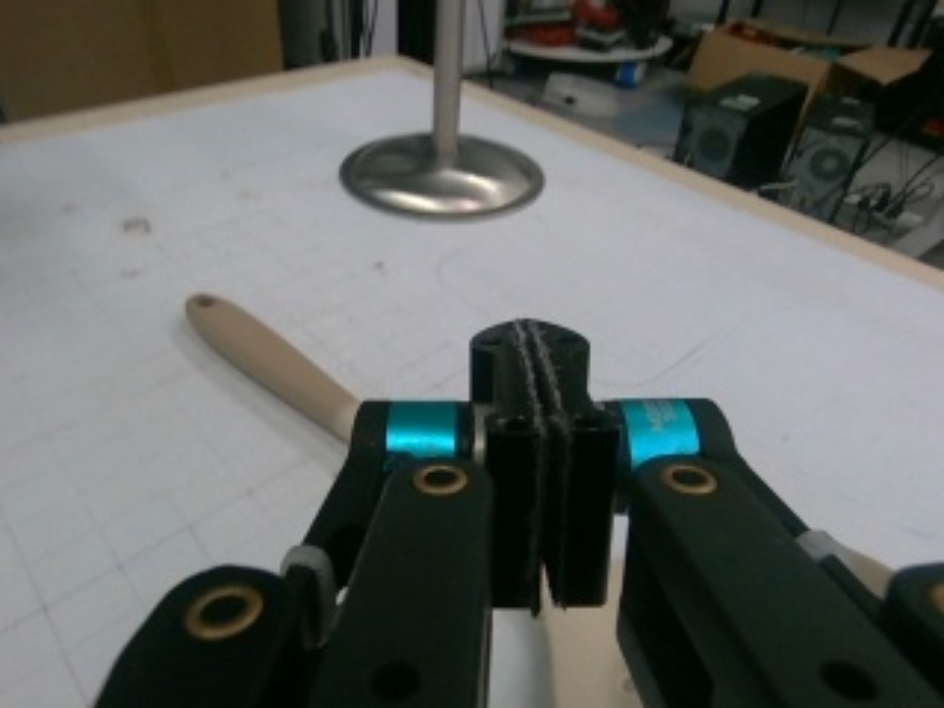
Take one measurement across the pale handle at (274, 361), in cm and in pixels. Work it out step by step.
True span ≈ 2.1 cm
Opposite edges: (260, 381), (288, 343)
Span in pixels = √((288 − 260)² + (381 − 343)²) = 47 px
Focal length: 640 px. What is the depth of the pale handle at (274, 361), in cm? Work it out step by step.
Distance from the camera = focal length × true span ÷ span in pixels = 640 × 2.1 ÷ 47 = 28.6 cm
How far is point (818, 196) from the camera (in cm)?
159.1
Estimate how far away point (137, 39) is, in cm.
166.4
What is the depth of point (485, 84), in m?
2.726
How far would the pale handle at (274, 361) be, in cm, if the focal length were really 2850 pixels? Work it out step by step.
Distance from the camera = focal length × true span ÷ span in pixels = 2850 × 2.1 ÷ 47 = 127.3 cm
